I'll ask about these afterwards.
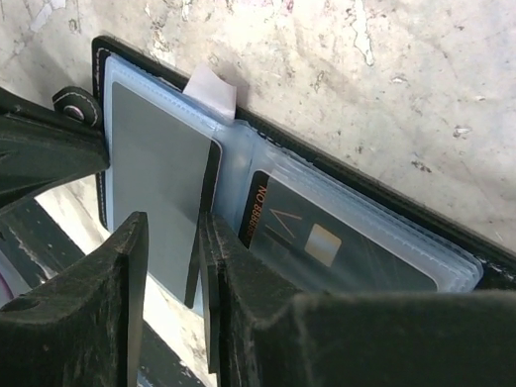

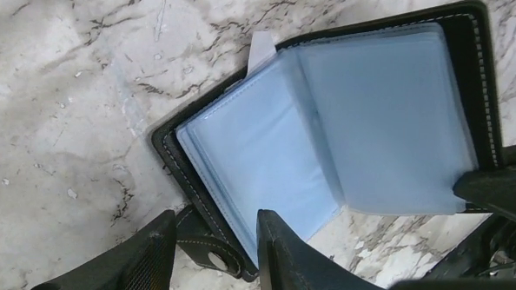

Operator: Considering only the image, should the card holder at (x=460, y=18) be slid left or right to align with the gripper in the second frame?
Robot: Left
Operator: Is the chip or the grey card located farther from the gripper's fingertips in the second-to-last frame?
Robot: The chip
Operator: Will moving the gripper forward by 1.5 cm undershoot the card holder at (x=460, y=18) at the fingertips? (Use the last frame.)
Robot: Yes
